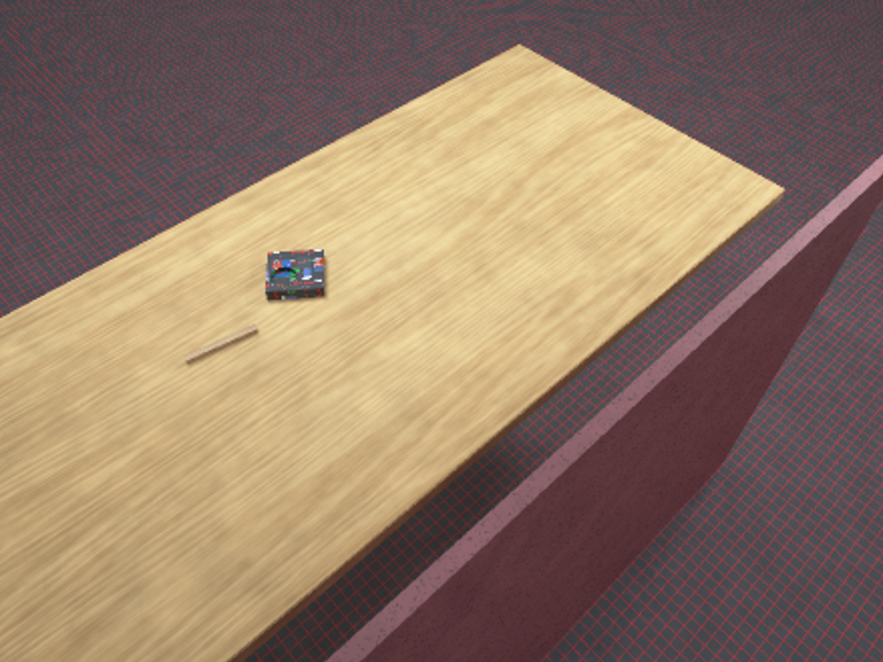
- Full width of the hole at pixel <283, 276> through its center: 40 millimetres
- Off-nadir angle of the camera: 38°
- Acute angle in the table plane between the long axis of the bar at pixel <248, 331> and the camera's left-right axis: 33°
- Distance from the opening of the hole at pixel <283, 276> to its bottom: 9 millimetres
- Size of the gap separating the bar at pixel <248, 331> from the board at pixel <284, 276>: 53 millimetres
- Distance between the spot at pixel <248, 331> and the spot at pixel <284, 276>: 111 millimetres
